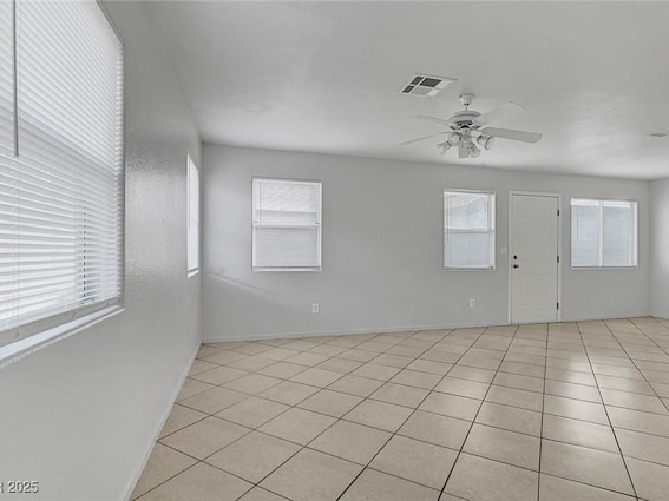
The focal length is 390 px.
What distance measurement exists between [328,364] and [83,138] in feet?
10.3

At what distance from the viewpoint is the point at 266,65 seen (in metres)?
2.74

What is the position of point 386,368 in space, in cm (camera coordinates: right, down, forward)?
(52, 118, 388)

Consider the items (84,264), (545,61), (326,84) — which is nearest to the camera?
(84,264)

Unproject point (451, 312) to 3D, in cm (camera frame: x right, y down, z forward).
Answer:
(177, 95, 583)

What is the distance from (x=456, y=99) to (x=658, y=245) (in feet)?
19.5

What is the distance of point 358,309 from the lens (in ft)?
17.9

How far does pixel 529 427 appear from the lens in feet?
8.34

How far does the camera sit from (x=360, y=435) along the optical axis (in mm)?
2458

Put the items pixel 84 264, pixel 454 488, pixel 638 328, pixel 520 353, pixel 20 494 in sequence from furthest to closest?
pixel 638 328
pixel 520 353
pixel 454 488
pixel 84 264
pixel 20 494

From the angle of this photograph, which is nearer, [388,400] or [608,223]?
[388,400]

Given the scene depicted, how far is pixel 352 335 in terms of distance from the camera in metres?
5.38

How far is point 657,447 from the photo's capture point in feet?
7.45

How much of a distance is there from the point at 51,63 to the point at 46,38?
0.22 feet

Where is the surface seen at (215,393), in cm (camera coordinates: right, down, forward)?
(-97, 117, 323)

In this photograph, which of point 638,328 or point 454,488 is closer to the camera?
point 454,488

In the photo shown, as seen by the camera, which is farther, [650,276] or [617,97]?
[650,276]

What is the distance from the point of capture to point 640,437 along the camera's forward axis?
93.9 inches

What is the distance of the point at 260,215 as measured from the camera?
5100 millimetres

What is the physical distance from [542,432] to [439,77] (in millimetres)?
2534

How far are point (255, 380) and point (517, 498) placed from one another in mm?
2324

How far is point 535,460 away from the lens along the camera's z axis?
214 cm

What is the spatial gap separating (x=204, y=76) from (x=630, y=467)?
12.1ft
